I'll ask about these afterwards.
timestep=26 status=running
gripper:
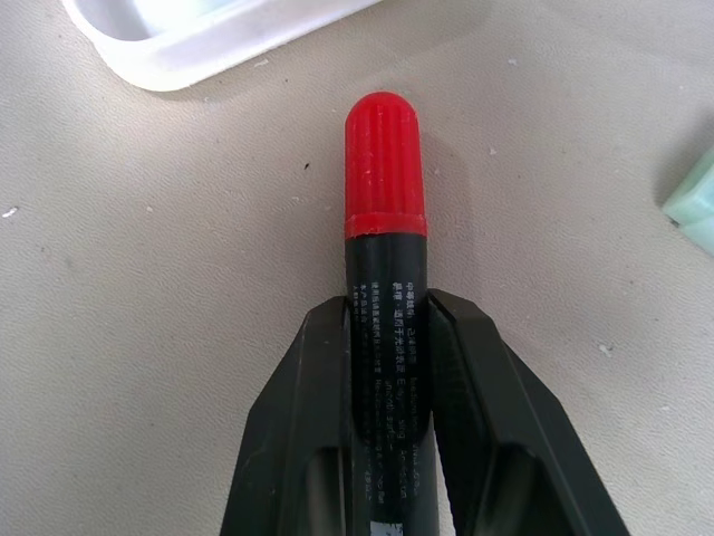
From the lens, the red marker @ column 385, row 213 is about 3.4 inches away.
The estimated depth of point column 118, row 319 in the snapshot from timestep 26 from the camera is 3.9 inches.
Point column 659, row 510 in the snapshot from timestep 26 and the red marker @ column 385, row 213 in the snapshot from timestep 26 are 3.4 inches apart.
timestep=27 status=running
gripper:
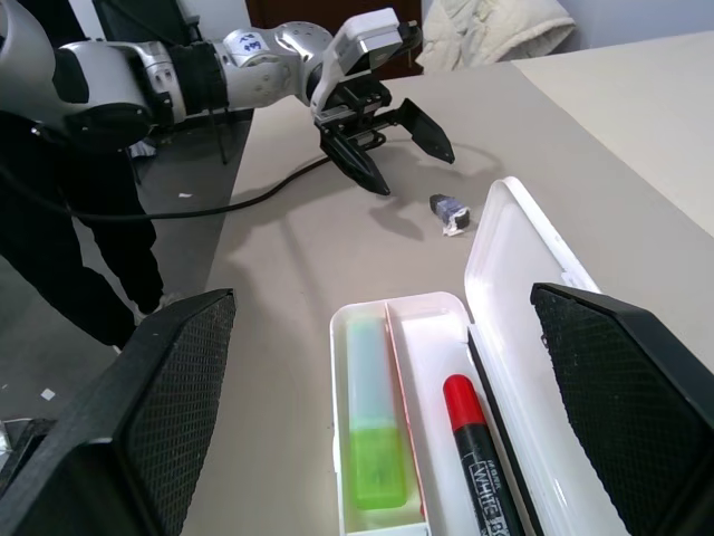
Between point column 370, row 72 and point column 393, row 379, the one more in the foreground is point column 393, row 379.
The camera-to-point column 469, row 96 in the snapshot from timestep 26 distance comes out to 4.4 inches.
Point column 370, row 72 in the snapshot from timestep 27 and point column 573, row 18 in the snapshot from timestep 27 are 39.0 inches apart.
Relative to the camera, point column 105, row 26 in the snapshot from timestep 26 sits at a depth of 3.8 inches.
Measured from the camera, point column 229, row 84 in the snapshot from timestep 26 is 4.3 inches away.
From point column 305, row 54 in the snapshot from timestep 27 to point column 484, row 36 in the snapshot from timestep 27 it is 35.2 inches.
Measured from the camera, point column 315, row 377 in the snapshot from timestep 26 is 2.6 inches away.
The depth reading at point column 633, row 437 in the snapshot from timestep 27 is 2.7 inches.
